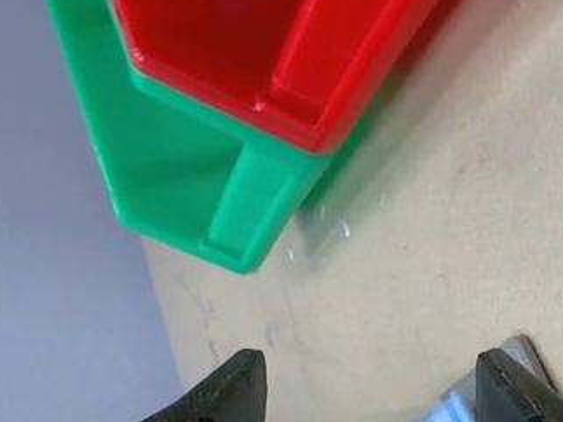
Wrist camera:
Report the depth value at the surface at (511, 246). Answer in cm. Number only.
19.6

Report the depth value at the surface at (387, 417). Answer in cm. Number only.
29.5

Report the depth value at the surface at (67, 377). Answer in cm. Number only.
72.4

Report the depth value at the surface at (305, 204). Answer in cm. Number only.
32.8

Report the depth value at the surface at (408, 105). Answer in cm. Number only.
23.2

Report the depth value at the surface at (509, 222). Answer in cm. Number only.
19.5

